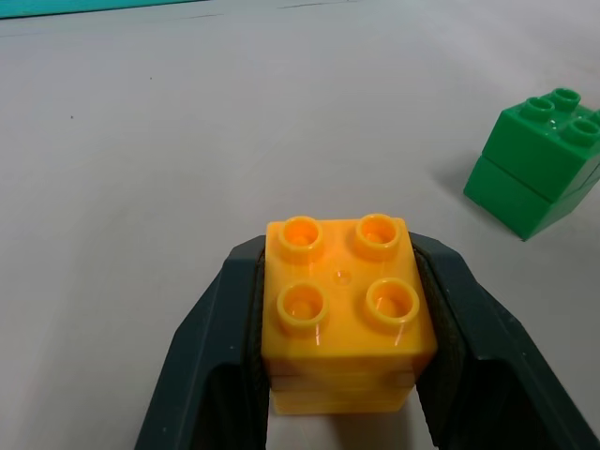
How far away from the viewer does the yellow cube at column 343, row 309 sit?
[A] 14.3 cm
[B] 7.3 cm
[B]
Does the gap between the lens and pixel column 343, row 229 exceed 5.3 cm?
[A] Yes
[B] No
[A]
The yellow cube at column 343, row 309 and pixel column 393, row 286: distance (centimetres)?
1.1 cm
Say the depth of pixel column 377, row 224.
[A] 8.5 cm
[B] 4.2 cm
[A]
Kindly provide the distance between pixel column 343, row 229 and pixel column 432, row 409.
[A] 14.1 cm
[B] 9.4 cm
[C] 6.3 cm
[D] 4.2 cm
[D]
